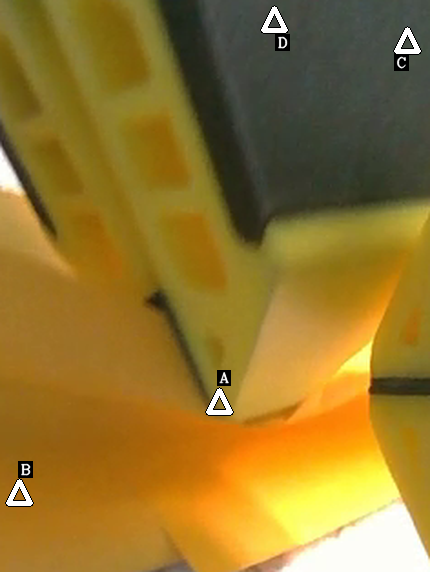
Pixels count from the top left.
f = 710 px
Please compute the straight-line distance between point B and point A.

1.4 inches

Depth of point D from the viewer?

2.6 inches

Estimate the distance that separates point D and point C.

0.7 inches

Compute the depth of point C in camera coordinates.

3.0 inches

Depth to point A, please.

3.8 inches

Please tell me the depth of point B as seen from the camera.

4.2 inches

